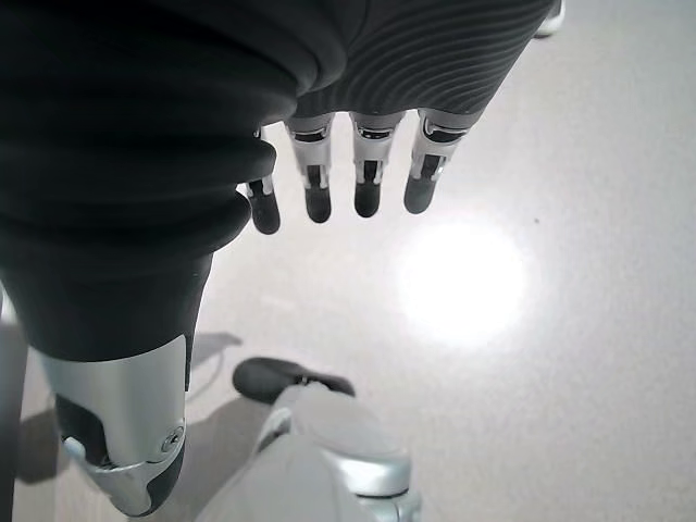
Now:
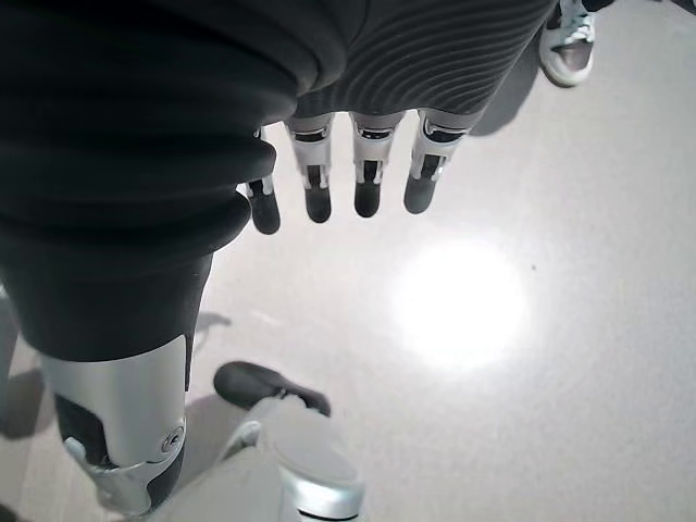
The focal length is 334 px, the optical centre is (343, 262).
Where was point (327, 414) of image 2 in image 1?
[353, 395]
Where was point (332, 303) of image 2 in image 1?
[340, 286]
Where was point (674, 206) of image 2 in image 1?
[667, 139]
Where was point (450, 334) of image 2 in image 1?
[463, 299]
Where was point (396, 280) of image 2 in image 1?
[401, 253]
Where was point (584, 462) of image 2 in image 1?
[616, 406]
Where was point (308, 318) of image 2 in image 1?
[318, 304]
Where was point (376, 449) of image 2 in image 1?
[406, 424]
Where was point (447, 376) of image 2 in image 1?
[466, 341]
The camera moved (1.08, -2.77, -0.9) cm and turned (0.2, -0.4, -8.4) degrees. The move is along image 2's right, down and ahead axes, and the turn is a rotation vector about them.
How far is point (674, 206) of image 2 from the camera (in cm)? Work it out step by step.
Match in image 1: (667, 139)
Lens distortion: small
With the camera's turn undone = (667, 139) rotated by (-0.2, 0.4, 8.4) degrees = (686, 189)
Parallax in y = 189 - 206 = -17 px
Pixels from centre = 189 - 262 = -73 px
Depth = (focal length · move down - pixels from centre · move ahead) / parallax = (334 · (-2.77) - (-73) · (-0.9)) / (-17) = (-925.18 - 65.7) / (-17) = -990.88 / (-17) = 58.3 cm
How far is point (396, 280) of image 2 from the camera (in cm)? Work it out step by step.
Match in image 1: (401, 253)
Lens distortion: small
With the camera's turn undone = (401, 253) rotated by (-0.2, 0.4, 8.4) degrees = (404, 263)
Parallax in y = 263 - 280 = -17 px
Pixels from centre = 263 - 262 = 1 px
Depth = (focal length · move down - pixels from centre · move ahead) / parallax = (334 · (-2.77) - 1 · (-0.9)) / (-17) = (-925.18 - (-0.9)) / (-17) = -924.28 / (-17) = 54.4 cm
